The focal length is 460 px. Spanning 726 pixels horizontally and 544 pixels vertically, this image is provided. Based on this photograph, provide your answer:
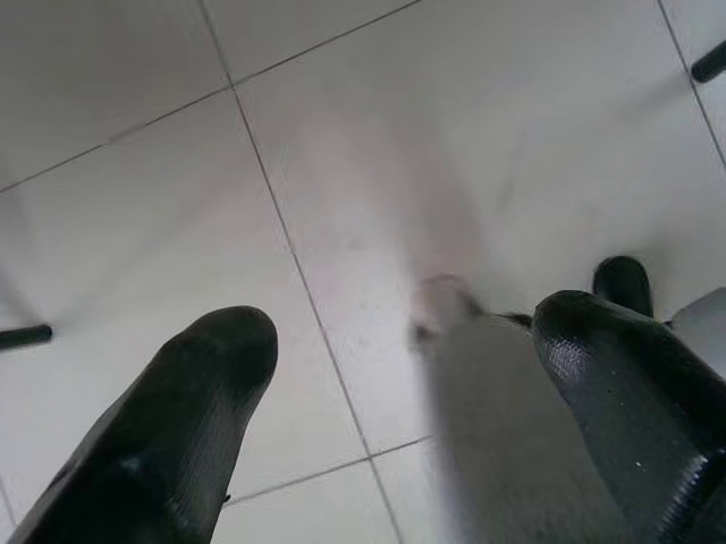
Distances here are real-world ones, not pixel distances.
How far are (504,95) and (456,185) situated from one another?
0.134m

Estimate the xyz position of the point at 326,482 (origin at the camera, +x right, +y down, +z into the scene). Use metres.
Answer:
(-0.058, 0.304, 0.656)

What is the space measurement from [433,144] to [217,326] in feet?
1.891

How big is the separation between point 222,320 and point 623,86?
0.667 metres

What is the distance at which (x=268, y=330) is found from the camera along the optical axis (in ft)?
0.313

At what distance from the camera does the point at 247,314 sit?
94 mm

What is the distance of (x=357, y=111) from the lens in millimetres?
627

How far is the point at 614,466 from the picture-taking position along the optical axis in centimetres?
7.6

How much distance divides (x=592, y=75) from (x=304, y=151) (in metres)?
0.395

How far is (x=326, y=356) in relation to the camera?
25.57 inches

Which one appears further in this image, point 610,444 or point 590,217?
point 590,217

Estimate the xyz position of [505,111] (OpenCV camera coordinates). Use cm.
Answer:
(18.5, -21.3, 60.9)

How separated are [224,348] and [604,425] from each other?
6.7 cm

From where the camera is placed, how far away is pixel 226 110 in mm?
652

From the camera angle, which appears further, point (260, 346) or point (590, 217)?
point (590, 217)

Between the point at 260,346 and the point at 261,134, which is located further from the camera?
the point at 261,134

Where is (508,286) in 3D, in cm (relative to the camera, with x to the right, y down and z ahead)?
(19.1, 2.1, 61.6)

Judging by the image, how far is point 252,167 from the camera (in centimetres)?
65.2

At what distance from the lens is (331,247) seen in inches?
25.28

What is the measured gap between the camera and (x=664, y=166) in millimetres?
589

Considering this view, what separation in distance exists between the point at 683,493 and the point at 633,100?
661 mm
